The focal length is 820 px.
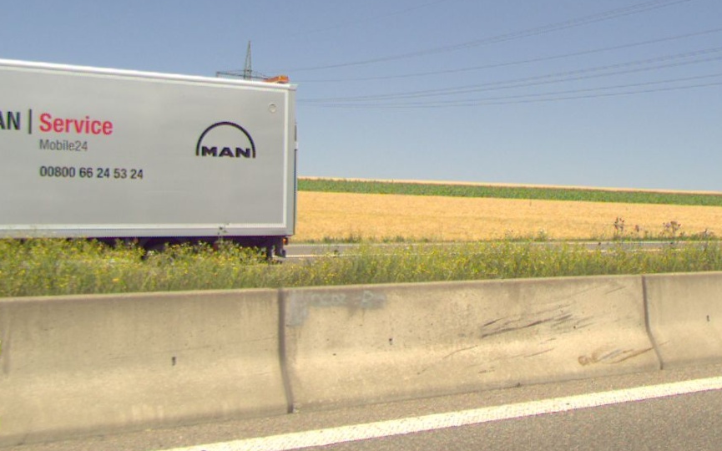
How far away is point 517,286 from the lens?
267 inches

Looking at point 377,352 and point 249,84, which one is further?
point 249,84

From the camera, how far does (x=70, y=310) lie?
5.27 metres

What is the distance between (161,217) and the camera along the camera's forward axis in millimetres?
13796

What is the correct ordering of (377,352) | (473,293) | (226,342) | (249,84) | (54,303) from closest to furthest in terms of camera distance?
(54,303) < (226,342) < (377,352) < (473,293) < (249,84)

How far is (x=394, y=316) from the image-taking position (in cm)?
628

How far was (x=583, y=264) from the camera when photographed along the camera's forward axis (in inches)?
298

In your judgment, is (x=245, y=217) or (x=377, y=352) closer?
(x=377, y=352)

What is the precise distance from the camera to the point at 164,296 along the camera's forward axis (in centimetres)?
556

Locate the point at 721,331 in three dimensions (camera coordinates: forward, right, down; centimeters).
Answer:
(771, 347, 99)

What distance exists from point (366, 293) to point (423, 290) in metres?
0.52

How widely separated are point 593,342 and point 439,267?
1.50m

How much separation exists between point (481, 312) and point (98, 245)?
146 inches

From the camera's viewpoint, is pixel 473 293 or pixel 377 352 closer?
pixel 377 352

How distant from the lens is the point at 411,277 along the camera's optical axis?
251 inches

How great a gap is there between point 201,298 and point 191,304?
0.08 m

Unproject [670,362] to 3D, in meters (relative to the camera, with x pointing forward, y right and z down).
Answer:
(7.19, 2.77, 1.18)

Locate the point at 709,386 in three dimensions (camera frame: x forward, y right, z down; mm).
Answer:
(6360, 2759, 1225)

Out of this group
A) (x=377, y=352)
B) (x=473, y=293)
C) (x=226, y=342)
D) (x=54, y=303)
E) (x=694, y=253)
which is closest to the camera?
(x=54, y=303)

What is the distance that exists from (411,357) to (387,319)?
1.08 feet

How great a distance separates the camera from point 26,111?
12.8 metres

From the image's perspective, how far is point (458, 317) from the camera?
21.5 ft

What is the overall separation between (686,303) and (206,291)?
462 centimetres
